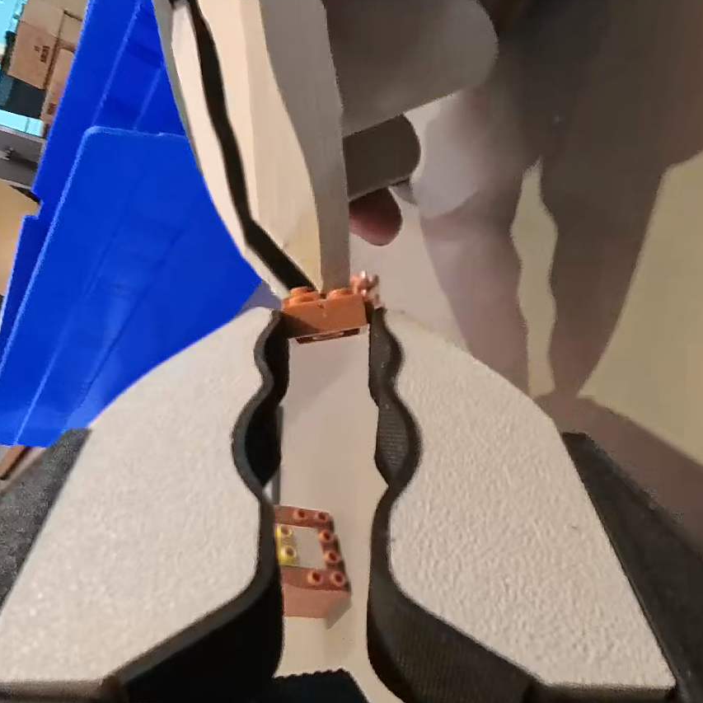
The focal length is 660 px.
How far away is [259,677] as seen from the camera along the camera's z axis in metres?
0.07

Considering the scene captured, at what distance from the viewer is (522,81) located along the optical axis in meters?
0.20

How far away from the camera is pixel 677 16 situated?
160 millimetres

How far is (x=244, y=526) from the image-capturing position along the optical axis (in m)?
0.08

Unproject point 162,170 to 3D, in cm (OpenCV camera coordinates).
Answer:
(-7.6, -7.1, 26.3)

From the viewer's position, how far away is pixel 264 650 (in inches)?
2.89

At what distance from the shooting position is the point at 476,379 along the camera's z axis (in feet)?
0.35

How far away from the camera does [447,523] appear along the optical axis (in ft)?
0.26

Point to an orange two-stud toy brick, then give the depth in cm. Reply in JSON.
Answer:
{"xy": [325, 317], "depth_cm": 12.8}

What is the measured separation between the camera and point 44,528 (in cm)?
7.6
